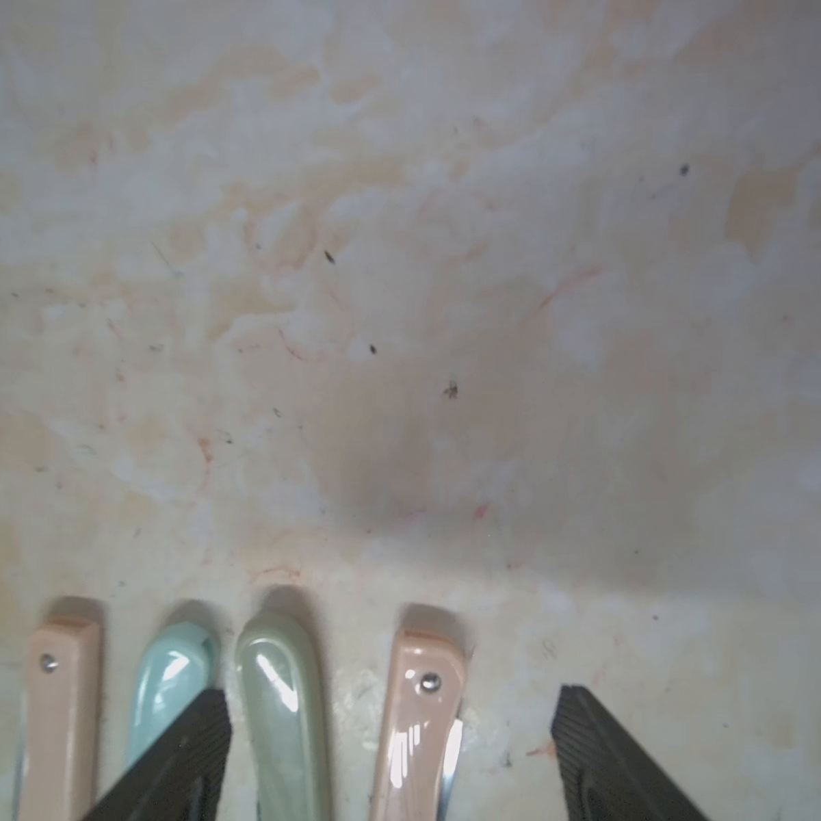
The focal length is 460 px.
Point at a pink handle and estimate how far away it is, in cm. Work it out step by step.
Position in the image: (416, 711)
Opposite edges: (383, 724), (449, 734)
Span in the image = sqrt((449 - 383)**2 + (734 - 724)**2) = 67 px
Real span ~ 2.2 cm
Distance from the camera = focal length * real span / span in the image = 460 * 2.2 / 67 = 15.1 cm
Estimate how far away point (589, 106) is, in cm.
13.6
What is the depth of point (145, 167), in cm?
15.2
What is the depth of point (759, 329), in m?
0.144
